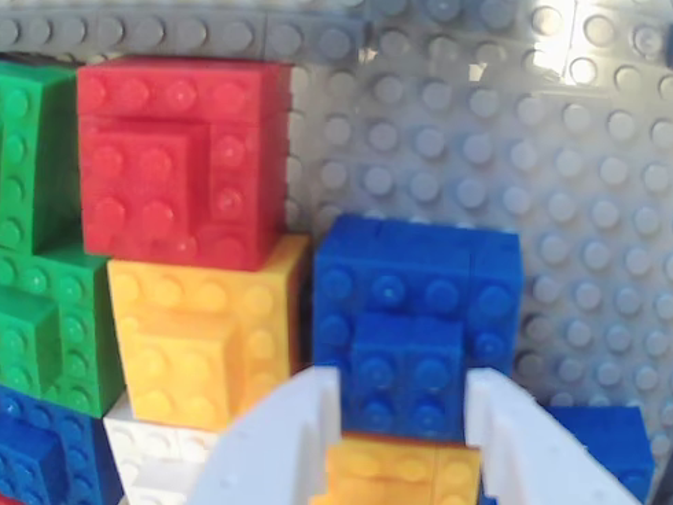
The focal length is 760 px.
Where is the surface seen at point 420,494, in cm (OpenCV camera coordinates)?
(1.4, 4.3, 12.6)

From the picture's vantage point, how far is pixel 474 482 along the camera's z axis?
0.126 meters

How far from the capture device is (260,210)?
120 mm

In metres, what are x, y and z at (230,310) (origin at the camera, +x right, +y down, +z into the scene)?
(-0.018, 0.010, 0.124)

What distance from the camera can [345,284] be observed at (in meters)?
0.116

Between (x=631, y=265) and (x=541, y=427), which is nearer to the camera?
(x=541, y=427)

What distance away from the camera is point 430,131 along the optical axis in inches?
5.10

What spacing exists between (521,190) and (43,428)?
0.108 meters

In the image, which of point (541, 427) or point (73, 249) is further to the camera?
point (73, 249)

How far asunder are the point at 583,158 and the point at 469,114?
0.022 meters

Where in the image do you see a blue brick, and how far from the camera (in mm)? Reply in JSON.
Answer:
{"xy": [415, 324], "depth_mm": 115}

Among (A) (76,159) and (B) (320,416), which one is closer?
(B) (320,416)

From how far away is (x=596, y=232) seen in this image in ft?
0.424

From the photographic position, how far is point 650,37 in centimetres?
10.5

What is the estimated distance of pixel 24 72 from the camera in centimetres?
12.1

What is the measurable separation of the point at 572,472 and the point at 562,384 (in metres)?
0.060

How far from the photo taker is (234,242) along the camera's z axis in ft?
0.391

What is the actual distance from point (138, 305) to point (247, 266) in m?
0.022
